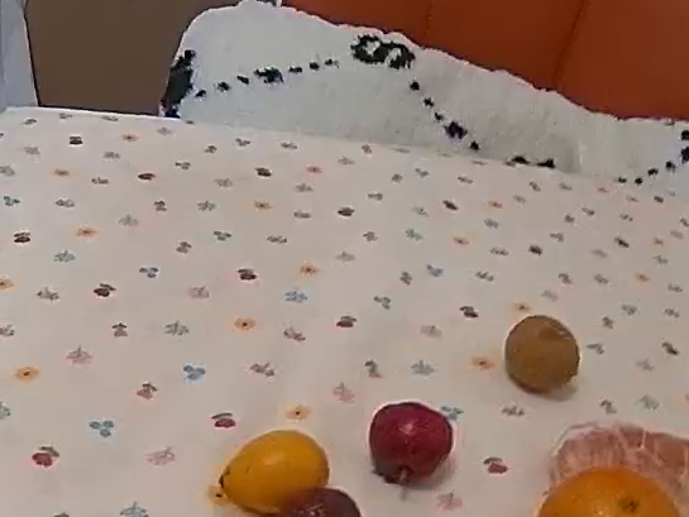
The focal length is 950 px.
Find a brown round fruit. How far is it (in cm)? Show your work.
Location: (540, 353)
Opposite edges: (542, 315), (542, 392)
Span in pixels = 392 − 315 = 77 px
Real span ≈ 2.7 cm
Depth = focal length × real span ÷ span in pixels = 950 × 2.7 ÷ 77 = 33.3 cm
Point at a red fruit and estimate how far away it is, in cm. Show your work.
Location: (406, 432)
Opposite edges: (369, 446), (452, 438)
Span in pixels = √((452 − 369)² + (446 − 438)²) = 83 px
Real span ≈ 2.5 cm
Depth = focal length × real span ÷ span in pixels = 950 × 2.5 ÷ 83 = 28.6 cm
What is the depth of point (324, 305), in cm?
34.9
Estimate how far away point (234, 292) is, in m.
0.343
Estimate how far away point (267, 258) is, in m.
0.366
